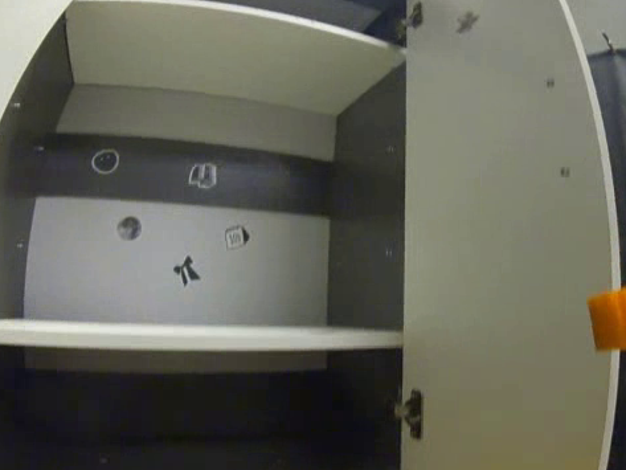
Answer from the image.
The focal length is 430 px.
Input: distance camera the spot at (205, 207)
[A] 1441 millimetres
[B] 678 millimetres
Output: B
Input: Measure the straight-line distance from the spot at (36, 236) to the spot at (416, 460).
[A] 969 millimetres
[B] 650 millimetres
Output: B
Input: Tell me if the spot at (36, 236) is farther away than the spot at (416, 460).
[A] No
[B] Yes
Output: B
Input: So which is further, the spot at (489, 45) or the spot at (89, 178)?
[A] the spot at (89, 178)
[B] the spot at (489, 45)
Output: A
